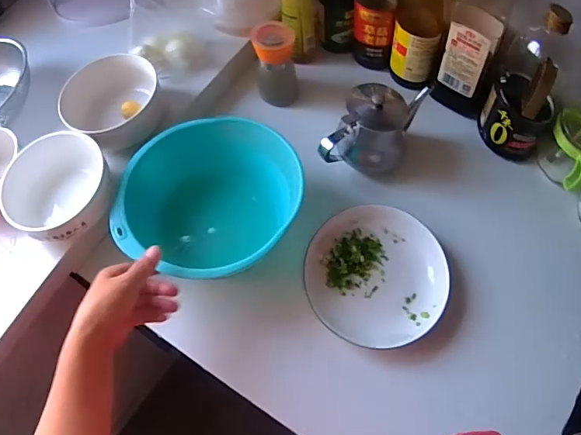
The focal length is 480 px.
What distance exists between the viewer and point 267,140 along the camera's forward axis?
62.8cm

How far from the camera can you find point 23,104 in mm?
704

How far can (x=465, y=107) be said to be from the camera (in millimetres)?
735

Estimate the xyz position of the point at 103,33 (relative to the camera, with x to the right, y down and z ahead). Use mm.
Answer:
(-325, -356, 799)

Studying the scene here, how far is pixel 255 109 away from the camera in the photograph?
2.451ft

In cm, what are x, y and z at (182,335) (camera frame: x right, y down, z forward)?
(-13.4, 14.8, 57.3)

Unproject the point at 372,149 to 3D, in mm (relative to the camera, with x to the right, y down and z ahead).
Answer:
(113, -92, 643)

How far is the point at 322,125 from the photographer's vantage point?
0.769m

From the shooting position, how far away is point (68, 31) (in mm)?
803

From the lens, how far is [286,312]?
1.921 ft

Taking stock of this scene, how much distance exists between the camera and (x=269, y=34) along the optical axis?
64.8cm

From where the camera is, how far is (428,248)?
594mm
